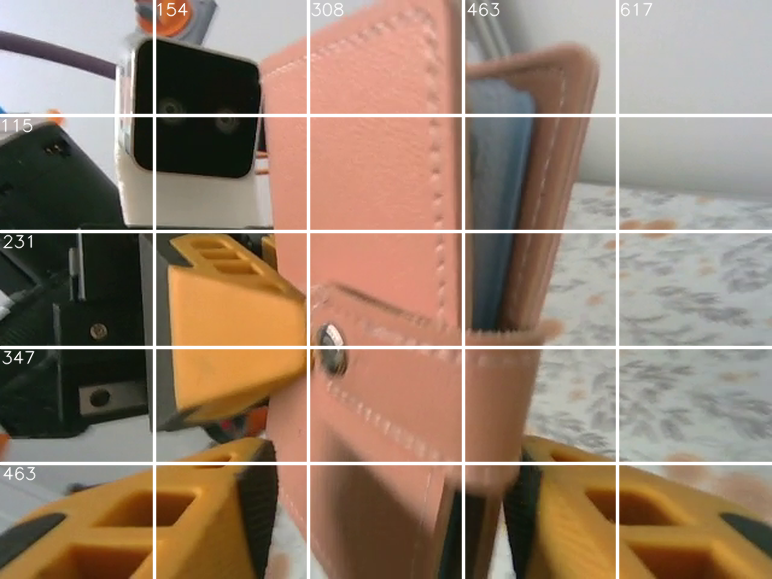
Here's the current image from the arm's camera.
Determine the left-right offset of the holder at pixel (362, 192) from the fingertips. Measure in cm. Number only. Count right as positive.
-0.5
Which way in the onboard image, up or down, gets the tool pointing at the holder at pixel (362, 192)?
up
